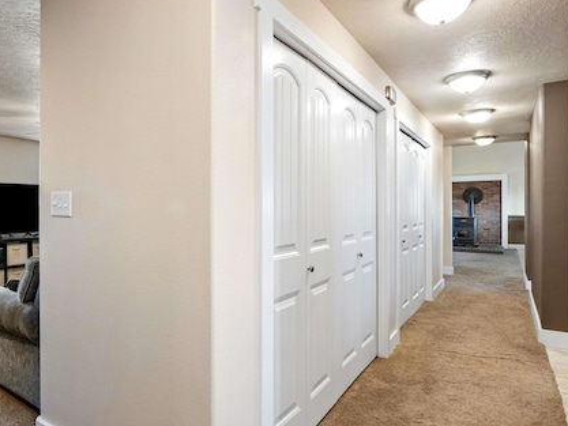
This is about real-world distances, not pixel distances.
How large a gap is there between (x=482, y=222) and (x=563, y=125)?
358 inches

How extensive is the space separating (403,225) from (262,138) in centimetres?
299

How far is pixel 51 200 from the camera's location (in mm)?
1861

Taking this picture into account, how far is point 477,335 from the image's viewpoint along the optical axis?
4.02 meters

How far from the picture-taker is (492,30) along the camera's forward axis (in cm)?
276

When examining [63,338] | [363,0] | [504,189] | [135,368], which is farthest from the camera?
[504,189]

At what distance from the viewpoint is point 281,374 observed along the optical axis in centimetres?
186

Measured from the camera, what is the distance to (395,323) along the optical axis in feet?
12.0

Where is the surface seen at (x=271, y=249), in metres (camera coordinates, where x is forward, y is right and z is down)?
(1.63, -0.06, 0.15)

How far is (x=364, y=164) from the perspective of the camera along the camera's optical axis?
3.05m

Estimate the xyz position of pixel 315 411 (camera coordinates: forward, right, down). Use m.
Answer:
(2.21, 0.16, 1.12)

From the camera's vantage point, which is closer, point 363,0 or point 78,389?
point 78,389

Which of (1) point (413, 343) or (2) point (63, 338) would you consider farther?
(1) point (413, 343)

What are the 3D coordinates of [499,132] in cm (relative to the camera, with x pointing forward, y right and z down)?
(663, 332, -126)

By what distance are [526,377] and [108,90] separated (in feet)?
11.0

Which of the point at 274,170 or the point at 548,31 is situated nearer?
the point at 274,170

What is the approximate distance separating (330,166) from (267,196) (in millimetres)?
932

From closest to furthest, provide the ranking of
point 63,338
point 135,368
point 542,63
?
1. point 135,368
2. point 63,338
3. point 542,63

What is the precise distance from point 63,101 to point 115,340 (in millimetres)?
1188

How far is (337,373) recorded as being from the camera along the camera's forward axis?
2502mm

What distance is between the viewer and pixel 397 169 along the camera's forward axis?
371 cm

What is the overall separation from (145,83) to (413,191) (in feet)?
12.3

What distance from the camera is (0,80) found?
3268 mm
